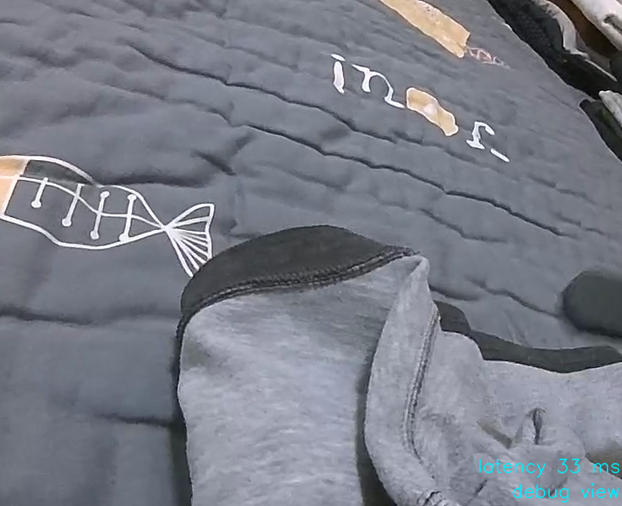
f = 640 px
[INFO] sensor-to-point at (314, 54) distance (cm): 51.9
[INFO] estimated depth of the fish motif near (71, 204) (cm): 25.7
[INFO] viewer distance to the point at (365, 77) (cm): 53.6
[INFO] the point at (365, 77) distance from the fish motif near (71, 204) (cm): 33.9
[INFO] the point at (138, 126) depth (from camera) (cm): 32.0
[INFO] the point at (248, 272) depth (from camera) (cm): 20.2
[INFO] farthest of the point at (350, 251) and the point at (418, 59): point at (418, 59)
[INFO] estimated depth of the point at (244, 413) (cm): 16.5
